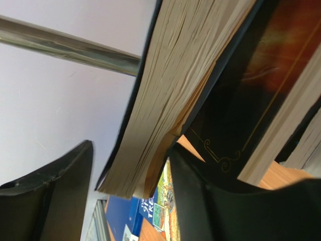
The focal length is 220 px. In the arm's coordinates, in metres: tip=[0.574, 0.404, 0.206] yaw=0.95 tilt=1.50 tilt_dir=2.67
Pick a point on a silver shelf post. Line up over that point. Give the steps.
Silver shelf post: at (45, 43)
Spot straight below the gripper: (290, 173)
Gap right in the image ≈ -0.045 m
Gap up in the image ≈ 0.114 m
Image right, in the arm's axes = (cos(yaw), sin(yaw)) = (cos(0.95), sin(0.95)) = (0.582, 0.813)
Image up, in the arm's axes = (-sin(yaw), cos(yaw)) = (-0.813, 0.582)
Move = gap right × image right + gap up × image up = -0.045 × (0.582, 0.813) + 0.114 × (-0.813, 0.582) = (-0.119, 0.030) m
Target = tip + move = (0.574, 0.404) + (-0.119, 0.030) = (0.455, 0.434) m
Distance to move = √((-0.119)² + 0.030²) = 0.123 m
Already lined up (within 0.02 m)? 0.123 ≥ 0.02, so no
